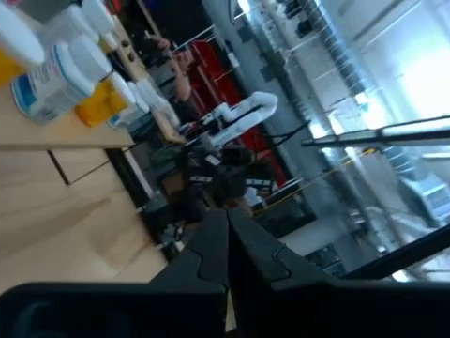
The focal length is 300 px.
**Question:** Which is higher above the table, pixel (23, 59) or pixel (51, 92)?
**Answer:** Pixel (23, 59).

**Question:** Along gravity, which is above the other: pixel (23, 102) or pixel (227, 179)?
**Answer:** Pixel (227, 179).

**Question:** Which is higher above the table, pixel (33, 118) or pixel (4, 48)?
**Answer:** Pixel (4, 48).

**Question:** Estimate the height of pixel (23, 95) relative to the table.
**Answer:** Approx. 15.9 cm.

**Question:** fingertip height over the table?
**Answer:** Approx. 28.2 cm.

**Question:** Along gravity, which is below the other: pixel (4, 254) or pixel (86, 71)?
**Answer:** Pixel (4, 254).

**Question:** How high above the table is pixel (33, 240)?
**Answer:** Approx. 0.0 cm.

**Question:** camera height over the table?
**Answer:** Approx. 30.0 cm.

